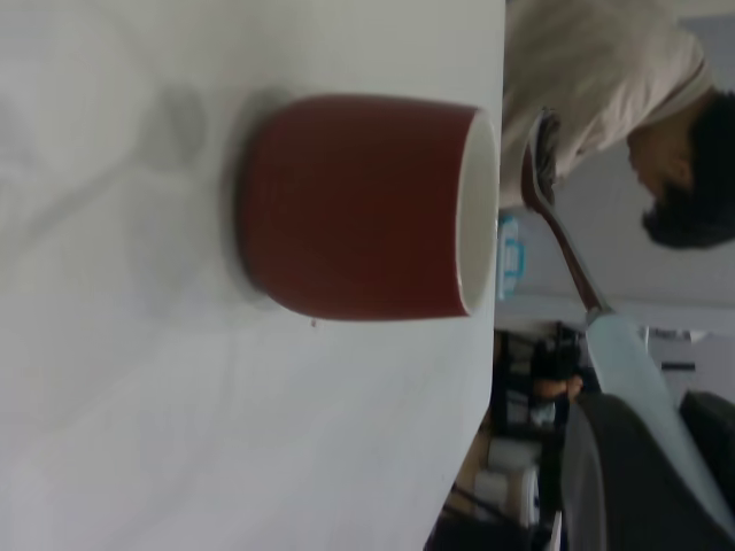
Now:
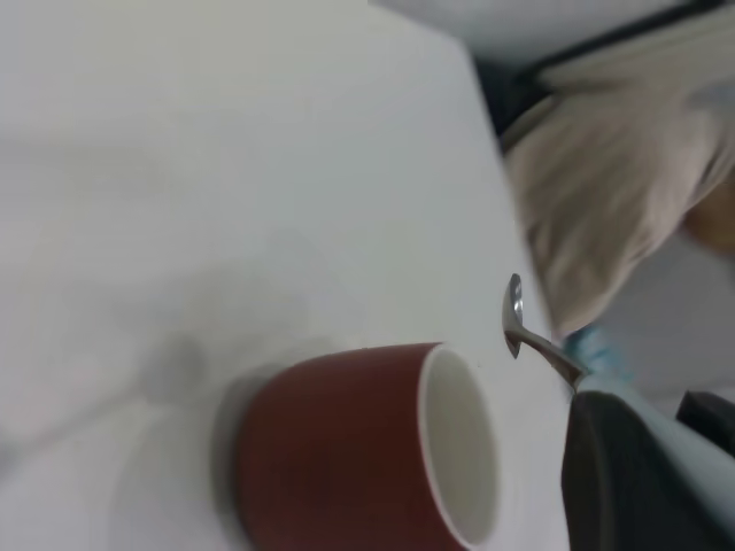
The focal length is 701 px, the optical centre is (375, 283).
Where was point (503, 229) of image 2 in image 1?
[486, 72]
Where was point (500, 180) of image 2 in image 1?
[496, 21]
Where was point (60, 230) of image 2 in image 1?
out of view
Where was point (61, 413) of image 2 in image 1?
[88, 39]
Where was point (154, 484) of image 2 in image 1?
[159, 161]
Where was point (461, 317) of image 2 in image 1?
hidden
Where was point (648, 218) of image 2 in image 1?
[608, 114]
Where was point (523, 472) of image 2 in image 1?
hidden
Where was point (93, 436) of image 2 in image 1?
[113, 81]
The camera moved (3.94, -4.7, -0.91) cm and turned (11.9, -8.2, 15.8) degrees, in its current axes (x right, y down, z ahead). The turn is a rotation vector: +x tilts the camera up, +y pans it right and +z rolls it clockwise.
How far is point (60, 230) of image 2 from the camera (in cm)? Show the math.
Match in image 1: out of view, so can't triangulate
Depth by eye ≈ 24.4 cm
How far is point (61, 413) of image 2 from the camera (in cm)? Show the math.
Match in image 1: (88, 39)
Lens distortion: small
Without the rotation = (88, 39) rotated by (-11.9, 8.2, -15.8) degrees = (176, 265)
Disparity in y = 265 - 413 = -148 px
Pixels from centre = 265 - 283 = -18 px
Depth = (focal length * move down - pixels from centre * move ahead) / disparity = (701 * (-4.7) - (-18) * (-0.91)) / (-148) = (-3294.7 - 16.38) / (-148) = -3311.08 / (-148) = 22.4 cm
